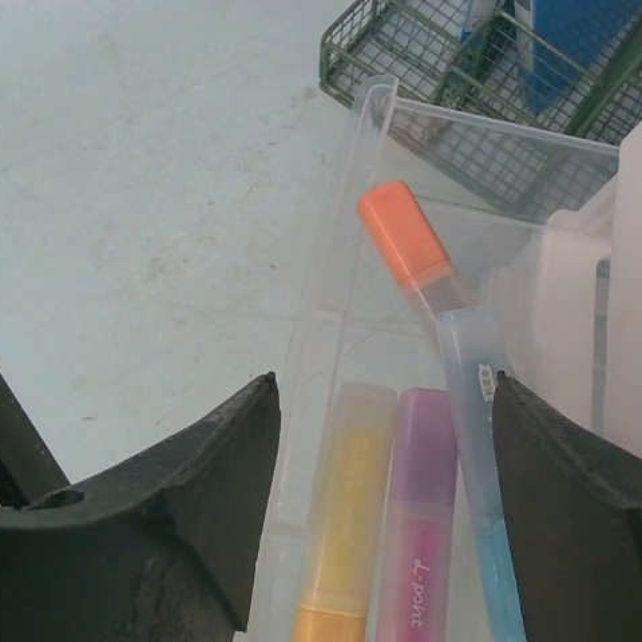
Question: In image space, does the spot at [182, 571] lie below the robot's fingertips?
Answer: Yes.

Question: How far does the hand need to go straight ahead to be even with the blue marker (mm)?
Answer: 42

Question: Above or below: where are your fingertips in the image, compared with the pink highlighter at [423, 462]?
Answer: Above.

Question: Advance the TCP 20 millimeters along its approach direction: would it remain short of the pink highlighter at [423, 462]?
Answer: No.

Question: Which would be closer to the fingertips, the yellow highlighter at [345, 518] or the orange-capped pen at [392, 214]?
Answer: yellow highlighter

